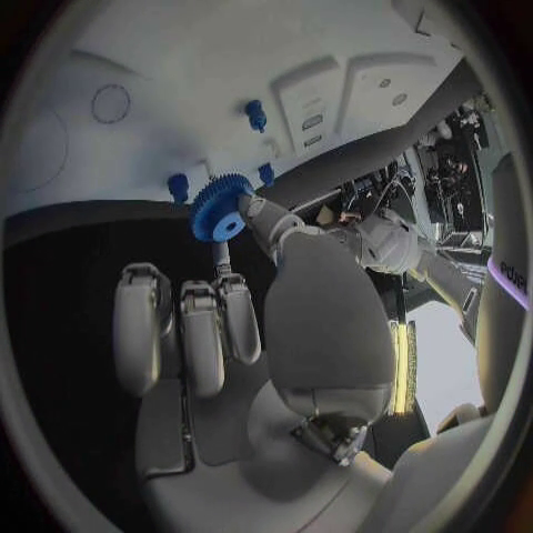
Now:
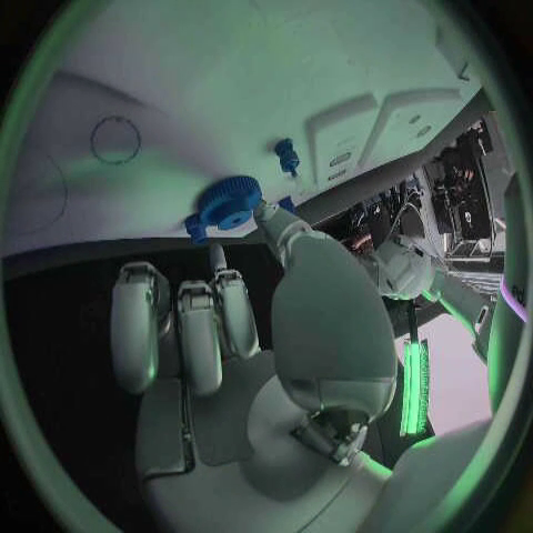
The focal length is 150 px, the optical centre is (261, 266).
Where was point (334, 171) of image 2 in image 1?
[309, 136]
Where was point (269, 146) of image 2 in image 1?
[239, 107]
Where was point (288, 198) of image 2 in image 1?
[267, 165]
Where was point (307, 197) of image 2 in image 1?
[287, 165]
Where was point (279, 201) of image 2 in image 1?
[259, 168]
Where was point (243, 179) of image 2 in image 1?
moved
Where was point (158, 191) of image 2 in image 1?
[144, 150]
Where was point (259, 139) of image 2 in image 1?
[229, 101]
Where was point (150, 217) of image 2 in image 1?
[137, 177]
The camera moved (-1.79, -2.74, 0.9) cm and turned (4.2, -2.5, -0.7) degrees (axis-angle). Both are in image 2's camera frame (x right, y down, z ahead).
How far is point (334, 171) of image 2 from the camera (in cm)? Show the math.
In image 1: (309, 136)
Lens distortion: too large to triangulate
Depth by eye ≈ 15.4 cm
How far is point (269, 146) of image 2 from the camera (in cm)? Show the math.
In image 1: (239, 107)
Lens distortion: too large to triangulate
Depth by eye ≈ 9.4 cm
